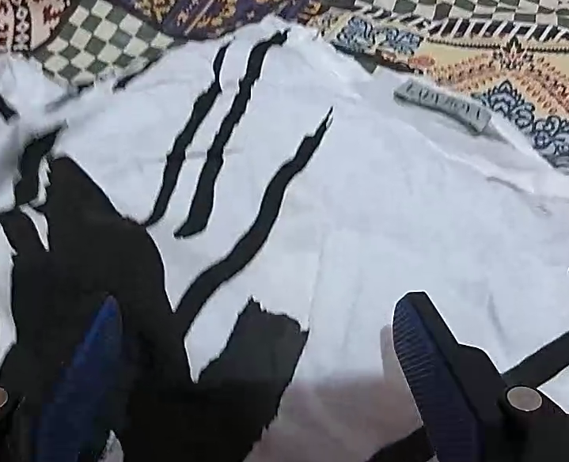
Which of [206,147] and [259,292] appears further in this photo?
[206,147]

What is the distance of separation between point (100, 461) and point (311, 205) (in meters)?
0.122

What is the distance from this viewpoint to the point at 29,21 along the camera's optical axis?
33.0 centimetres

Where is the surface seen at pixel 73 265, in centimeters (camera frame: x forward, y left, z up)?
(18.2, 8.3, -1.5)

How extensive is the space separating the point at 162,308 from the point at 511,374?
0.379 ft

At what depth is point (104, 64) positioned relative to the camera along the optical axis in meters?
0.329

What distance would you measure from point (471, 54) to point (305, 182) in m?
0.165

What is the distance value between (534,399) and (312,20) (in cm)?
28.5

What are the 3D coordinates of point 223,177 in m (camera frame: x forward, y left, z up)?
(0.202, 0.025, 0.022)

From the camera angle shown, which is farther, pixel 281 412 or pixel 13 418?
pixel 281 412

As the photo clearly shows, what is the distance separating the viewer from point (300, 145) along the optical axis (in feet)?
0.652

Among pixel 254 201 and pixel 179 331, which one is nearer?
pixel 179 331

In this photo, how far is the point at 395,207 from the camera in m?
0.171

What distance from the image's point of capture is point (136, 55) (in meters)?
0.334

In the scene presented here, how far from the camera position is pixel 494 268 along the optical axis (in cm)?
15.1

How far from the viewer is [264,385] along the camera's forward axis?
0.148 m

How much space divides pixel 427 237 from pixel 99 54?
285mm

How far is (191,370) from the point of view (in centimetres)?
15.2

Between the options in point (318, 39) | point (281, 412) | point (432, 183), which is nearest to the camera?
point (281, 412)

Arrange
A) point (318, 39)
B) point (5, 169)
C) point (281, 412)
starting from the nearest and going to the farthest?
1. point (281, 412)
2. point (5, 169)
3. point (318, 39)

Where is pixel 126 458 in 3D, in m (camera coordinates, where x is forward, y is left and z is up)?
(0.151, 0.053, -0.080)

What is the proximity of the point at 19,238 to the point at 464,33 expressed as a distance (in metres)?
0.282

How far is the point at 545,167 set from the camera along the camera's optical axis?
170 millimetres
